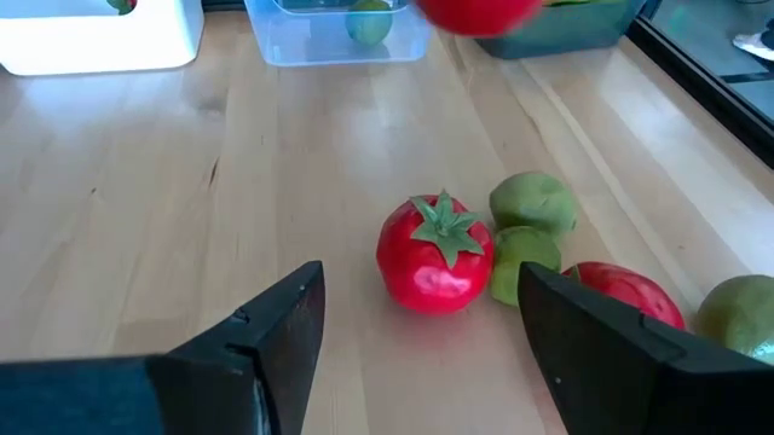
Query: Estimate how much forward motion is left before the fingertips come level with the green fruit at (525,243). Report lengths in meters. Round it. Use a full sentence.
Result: The axial distance from the jaws to the green fruit at (525,243) is 0.12 m.
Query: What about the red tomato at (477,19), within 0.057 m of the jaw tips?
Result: No.
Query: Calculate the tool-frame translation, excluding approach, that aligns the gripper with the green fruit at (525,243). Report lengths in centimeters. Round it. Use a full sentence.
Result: To center the green fruit at (525,243) on the tool axis, the gripper moves 7 cm right and 4 cm down.
